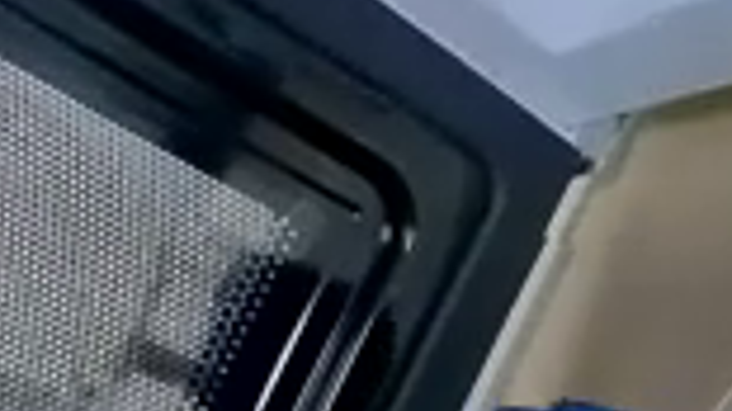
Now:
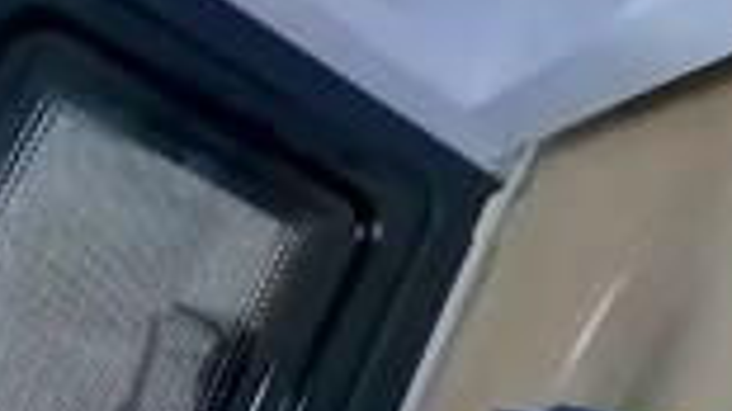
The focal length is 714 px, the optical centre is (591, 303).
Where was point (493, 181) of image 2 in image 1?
[578, 159]
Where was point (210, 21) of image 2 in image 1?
out of view
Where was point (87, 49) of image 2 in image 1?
out of view
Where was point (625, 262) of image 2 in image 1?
out of view
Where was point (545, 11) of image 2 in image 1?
out of view
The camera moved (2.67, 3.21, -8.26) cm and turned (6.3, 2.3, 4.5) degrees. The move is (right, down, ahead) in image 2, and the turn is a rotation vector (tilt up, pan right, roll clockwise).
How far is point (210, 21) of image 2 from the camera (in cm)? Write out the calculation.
Match in image 1: out of view, so can't triangulate
Depth by eye: about 23.5 cm
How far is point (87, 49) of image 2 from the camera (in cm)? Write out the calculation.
Match in image 1: out of view, so can't triangulate
Depth by eye: about 21.5 cm
